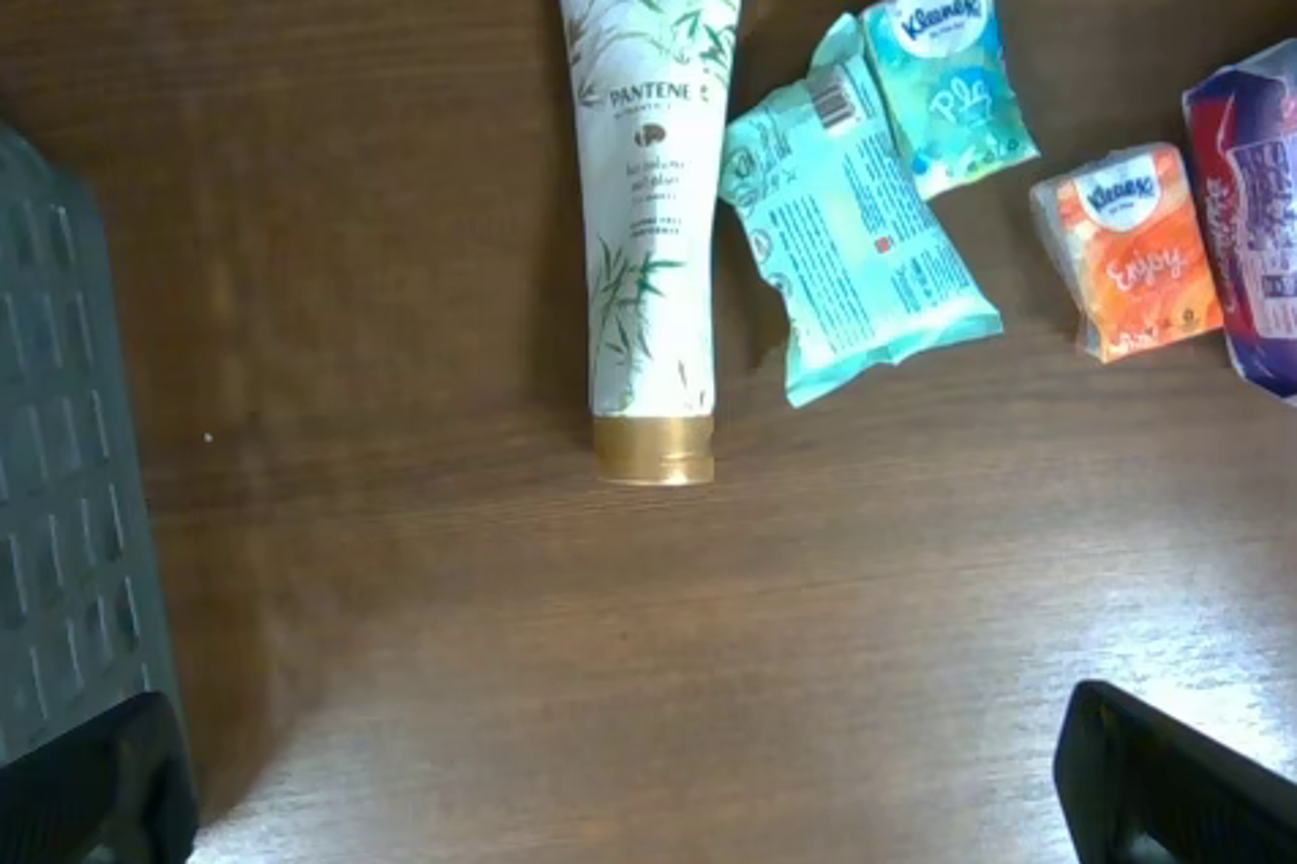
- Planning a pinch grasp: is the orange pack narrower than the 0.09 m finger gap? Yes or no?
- yes
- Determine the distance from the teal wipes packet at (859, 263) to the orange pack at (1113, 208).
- 0.103 m
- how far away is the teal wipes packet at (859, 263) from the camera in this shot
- 0.328 m
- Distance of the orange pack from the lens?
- 0.337 m
